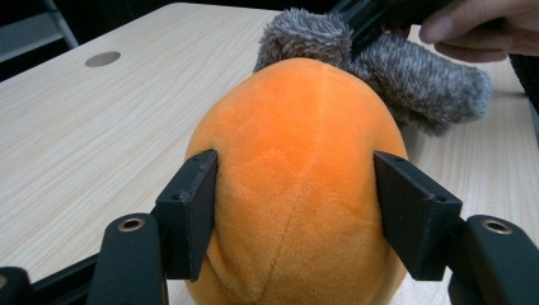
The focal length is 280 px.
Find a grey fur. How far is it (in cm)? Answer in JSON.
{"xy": [432, 90], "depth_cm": 14.8}
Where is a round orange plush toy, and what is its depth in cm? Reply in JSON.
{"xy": [296, 128], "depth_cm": 8.6}
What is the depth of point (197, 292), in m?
0.090
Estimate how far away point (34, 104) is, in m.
0.327
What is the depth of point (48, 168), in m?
0.246
